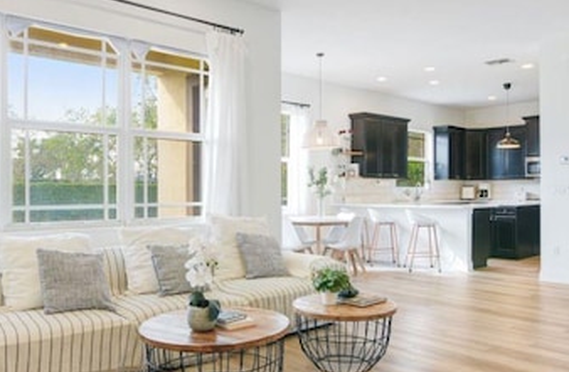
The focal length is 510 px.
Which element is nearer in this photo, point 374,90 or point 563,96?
point 563,96

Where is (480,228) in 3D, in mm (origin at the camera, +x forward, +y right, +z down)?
(7547, 2904, 623)

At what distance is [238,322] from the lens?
8.99 ft

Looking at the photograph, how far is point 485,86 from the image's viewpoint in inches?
352

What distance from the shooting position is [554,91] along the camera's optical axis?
6284 millimetres

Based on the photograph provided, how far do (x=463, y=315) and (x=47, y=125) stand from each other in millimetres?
3938

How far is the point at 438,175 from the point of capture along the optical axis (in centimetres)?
1056

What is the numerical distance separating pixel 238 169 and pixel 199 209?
518mm

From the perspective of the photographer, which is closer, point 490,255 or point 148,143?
point 148,143

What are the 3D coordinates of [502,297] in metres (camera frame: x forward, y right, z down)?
(5.55, 2.38, 1.21)

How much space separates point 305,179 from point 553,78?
3.62 metres

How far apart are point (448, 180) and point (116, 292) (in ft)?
28.2

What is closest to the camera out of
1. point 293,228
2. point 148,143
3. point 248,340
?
point 248,340

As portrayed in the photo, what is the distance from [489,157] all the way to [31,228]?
9.37m

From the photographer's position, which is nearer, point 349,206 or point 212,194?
point 212,194

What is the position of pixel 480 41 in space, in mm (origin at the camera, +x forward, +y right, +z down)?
(6315, 2424, -1786)

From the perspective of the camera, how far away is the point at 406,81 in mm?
8527

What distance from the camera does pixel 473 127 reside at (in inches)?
442

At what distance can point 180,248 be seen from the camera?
12.4 ft

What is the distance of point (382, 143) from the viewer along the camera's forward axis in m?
8.76

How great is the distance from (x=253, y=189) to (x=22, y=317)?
245 centimetres

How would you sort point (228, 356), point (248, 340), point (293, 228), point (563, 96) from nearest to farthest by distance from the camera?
point (248, 340) < point (228, 356) < point (563, 96) < point (293, 228)

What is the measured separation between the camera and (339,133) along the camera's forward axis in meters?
8.36
